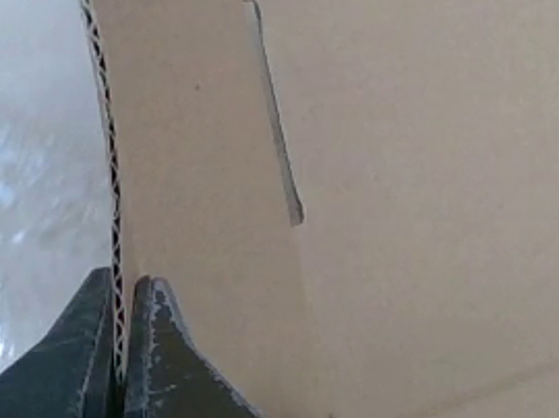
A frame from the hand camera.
Is the separation between the spot at (73, 267) and the camera under 50 cm?
1. Yes
2. No
=> 1
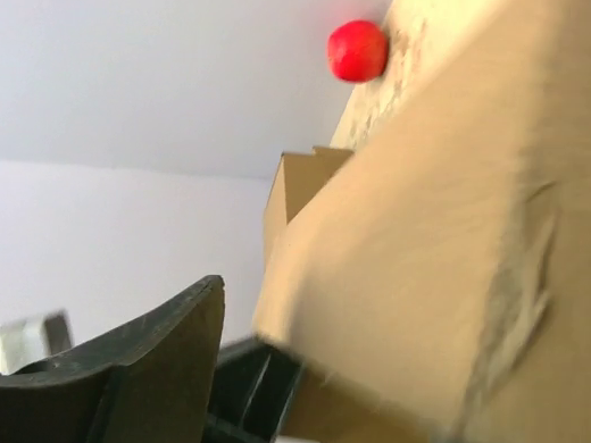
Is the separation between the spot at (103, 93) and the camera under 100 cm?
1. Yes
2. No
=> 1
